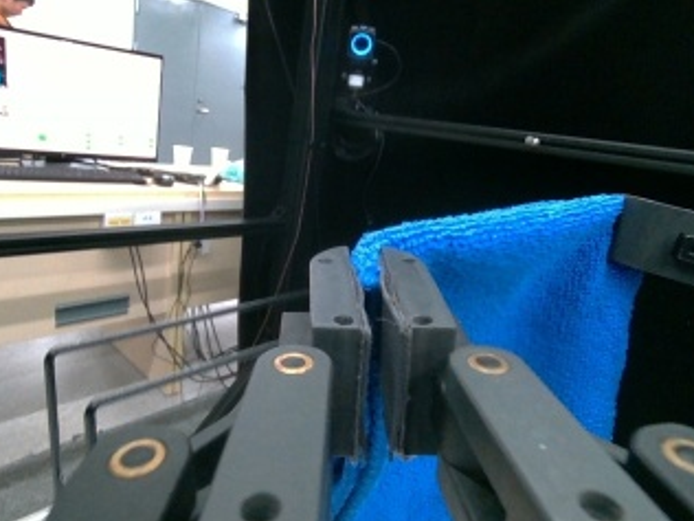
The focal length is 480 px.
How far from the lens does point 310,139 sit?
1.302 m

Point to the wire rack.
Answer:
(106, 379)

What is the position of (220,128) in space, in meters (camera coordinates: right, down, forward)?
(-1.151, -1.196, 4.258)

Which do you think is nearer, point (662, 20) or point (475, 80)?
point (662, 20)

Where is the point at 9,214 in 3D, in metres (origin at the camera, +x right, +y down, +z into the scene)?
(-0.828, -0.113, 1.109)

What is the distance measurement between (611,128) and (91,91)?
1.457 metres

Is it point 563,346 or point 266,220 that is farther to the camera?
point 266,220

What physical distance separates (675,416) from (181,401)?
1399 millimetres

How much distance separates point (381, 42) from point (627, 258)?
128.8 cm

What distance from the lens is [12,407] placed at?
4.763 feet

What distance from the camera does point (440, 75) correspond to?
122.4cm

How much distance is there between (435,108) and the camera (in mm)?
1243

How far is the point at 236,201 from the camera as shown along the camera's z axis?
62.93 inches

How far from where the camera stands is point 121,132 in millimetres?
1565

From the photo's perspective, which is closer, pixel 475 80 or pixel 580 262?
pixel 580 262

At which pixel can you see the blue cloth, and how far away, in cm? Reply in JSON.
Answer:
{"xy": [517, 295], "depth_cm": 17.1}

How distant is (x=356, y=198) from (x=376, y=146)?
0.162 meters

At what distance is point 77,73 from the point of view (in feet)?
4.694

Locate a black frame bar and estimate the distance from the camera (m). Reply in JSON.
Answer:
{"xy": [554, 146], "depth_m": 1.001}

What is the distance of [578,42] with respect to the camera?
1002 millimetres
